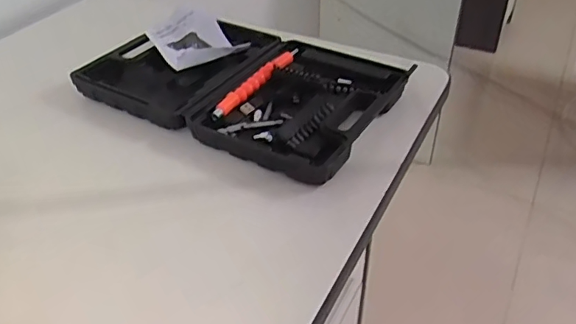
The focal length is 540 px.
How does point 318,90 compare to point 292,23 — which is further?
point 292,23

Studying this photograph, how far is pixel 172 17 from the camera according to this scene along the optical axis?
708mm

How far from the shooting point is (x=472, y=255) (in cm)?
171.4

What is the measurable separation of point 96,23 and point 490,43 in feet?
6.763

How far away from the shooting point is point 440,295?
1.642m

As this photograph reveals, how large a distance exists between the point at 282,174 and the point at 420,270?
147.2 centimetres

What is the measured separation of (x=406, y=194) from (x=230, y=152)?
4.499ft

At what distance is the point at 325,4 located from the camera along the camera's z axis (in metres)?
1.866

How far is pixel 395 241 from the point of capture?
190.9 cm

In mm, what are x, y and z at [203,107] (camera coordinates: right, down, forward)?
(-89, -57, 574)

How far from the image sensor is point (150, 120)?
1.926 feet

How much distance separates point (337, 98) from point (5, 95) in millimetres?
398

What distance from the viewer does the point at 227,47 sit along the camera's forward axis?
2.232 ft

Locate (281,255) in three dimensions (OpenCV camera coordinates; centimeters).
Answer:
(-0.6, 8.1, 47.1)

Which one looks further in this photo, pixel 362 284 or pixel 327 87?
pixel 362 284

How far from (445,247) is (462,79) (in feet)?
2.259

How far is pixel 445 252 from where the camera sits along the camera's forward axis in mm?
1862

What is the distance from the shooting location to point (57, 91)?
646 millimetres

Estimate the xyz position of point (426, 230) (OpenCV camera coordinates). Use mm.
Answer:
(483, 237, 1883)

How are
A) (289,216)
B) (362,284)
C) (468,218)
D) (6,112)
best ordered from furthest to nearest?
(468,218) > (362,284) > (6,112) > (289,216)

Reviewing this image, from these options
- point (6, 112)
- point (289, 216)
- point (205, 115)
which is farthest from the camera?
point (6, 112)

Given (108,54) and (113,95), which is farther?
(108,54)

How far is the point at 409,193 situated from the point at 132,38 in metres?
1.322
